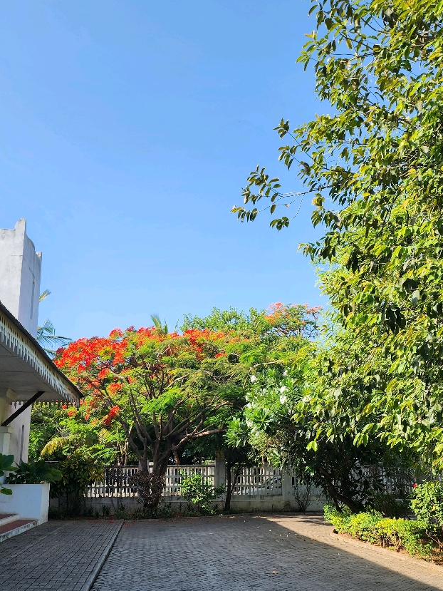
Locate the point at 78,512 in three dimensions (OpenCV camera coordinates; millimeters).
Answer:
(-4008, 6105, 16593)

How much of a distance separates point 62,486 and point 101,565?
26.6 feet

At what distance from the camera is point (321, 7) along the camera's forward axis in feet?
19.2

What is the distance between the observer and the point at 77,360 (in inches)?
666

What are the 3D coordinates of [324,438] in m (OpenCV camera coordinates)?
(2.23, 3.10, 12.85)

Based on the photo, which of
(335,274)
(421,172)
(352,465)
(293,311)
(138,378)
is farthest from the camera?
(293,311)

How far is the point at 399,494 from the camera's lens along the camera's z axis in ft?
46.6

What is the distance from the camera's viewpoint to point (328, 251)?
618 centimetres

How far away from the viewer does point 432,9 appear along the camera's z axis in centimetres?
509

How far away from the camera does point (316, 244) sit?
7.54 metres

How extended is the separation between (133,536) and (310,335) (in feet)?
41.2

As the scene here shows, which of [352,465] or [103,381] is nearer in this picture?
[352,465]

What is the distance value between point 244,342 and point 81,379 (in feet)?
16.3

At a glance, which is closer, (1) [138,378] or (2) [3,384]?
(2) [3,384]

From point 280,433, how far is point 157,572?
5710 mm

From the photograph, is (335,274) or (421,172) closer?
(421,172)

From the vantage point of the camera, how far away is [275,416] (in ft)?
43.4

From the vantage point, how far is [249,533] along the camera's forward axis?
1319 centimetres

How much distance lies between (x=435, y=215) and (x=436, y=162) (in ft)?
1.52

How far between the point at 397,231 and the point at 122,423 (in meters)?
13.4

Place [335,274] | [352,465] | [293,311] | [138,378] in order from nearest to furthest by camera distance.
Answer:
[335,274] → [352,465] → [138,378] → [293,311]

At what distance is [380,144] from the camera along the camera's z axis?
18.0ft

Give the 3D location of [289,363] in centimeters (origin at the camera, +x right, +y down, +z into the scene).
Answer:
(164, 164, 1443)
